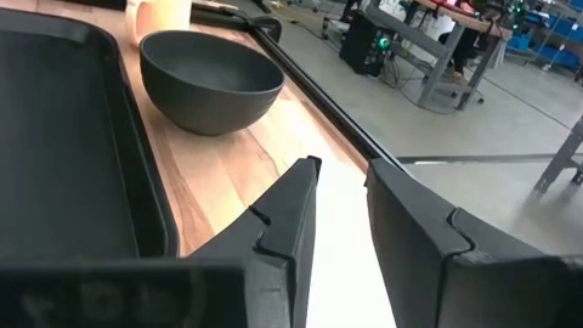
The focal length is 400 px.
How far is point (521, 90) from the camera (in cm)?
436.0
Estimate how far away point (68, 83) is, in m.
0.400
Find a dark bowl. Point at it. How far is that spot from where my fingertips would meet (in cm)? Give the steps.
Where the fingertips would meet: at (350, 183), depth ≈ 10.9 cm
Dark bowl: at (221, 69), depth ≈ 47.5 cm
Forward = object depth - fingertip depth = 47.5 - 10.9 = 36.6 cm
Right of the fingertips ≈ -11.9 cm
Down from the fingertips ≈ -7.3 cm
Straight-line distance = sqrt(forward^2 + right^2 + down^2) = sqrt(36.6^2 + (-11.9)^2 + (-7.3)^2) = 39.2 cm
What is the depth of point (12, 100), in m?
0.348
